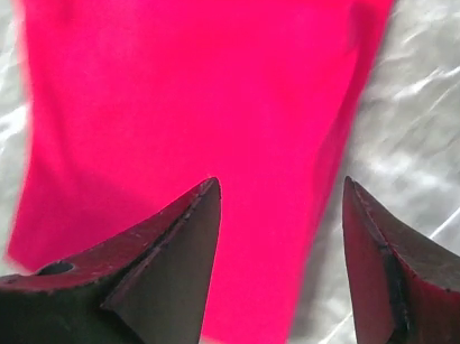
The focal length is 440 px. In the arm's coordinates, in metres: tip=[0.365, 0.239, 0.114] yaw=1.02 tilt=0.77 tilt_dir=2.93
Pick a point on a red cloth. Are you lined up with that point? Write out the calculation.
Red cloth: pixel (204, 8)
Where the gripper would land, going straight down: (341, 142)
Offset right in the image ≈ -0.078 m
Offset up in the image ≈ 0.073 m
Image right, in the arm's axes = (cos(yaw), sin(yaw)) = (cos(1.02), sin(1.02)) = (0.523, 0.852)
Image up, in the arm's axes = (-sin(yaw), cos(yaw)) = (-0.852, 0.523)
Move = offset right * image right + offset up * image up = -0.078 * (0.523, 0.852) + 0.073 * (-0.852, 0.523) = (-0.103, -0.028) m
Target = tip + move = (0.365, 0.239) + (-0.103, -0.028) = (0.262, 0.211) m
Length of the move = sqrt((-0.103)^2 + (-0.028)^2) = 0.107 m
Lined up (within 0.02 m)? 0.107 >= 0.02, so no
